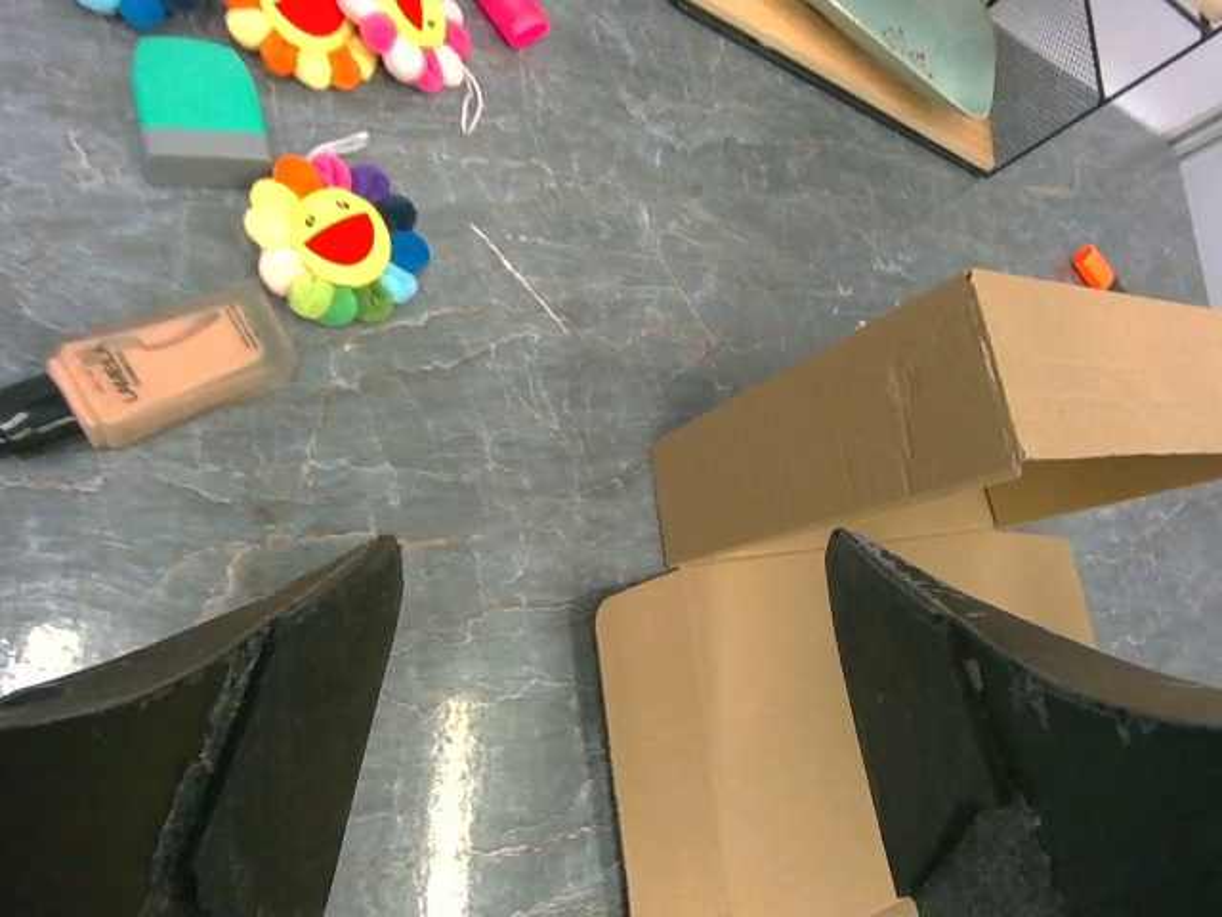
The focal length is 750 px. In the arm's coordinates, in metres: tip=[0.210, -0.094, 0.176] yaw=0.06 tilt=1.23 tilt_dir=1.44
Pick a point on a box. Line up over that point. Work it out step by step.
Box: at (1003, 402)
Where the gripper would land: (404, 622)
Gap right in the image ~ 0.120 m
Gap up in the image ~ 0.052 m
Image right, in the arm's axes = (cos(yaw), sin(yaw)) = (cos(0.06), sin(0.06)) = (0.998, 0.060)
Image up, in the arm's axes = (-sin(yaw), cos(yaw)) = (-0.060, 0.998)
Move = gap right * image right + gap up * image up = 0.120 * (0.998, 0.060) + 0.052 * (-0.060, 0.998) = (0.117, 0.059) m
Goal = tip + move = (0.210, -0.094) + (0.117, 0.059) = (0.327, -0.035) m
Length of the move = sqrt(0.117**2 + 0.059**2) = 0.131 m
Lined up to begin with (within 0.02 m)? 0.131 >= 0.02, so no
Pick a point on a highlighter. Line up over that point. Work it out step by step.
Highlighter: at (128, 381)
Where the gripper would land: (404, 622)
Gap right in the image ~ -0.101 m
Gap up in the image ~ 0.068 m
Image right, in the arm's axes = (cos(yaw), sin(yaw)) = (cos(0.06), sin(0.06)) = (0.998, 0.060)
Image up, in the arm's axes = (-sin(yaw), cos(yaw)) = (-0.060, 0.998)
Move = gap right * image right + gap up * image up = -0.101 * (0.998, 0.060) + 0.068 * (-0.060, 0.998) = (-0.105, 0.062) m
Goal = tip + move = (0.210, -0.094) + (-0.105, 0.062) = (0.105, -0.032) m
Length of the move = sqrt((-0.105)**2 + 0.062**2) = 0.122 m
Lined up to begin with (within 0.02 m)? 0.122 >= 0.02, so no
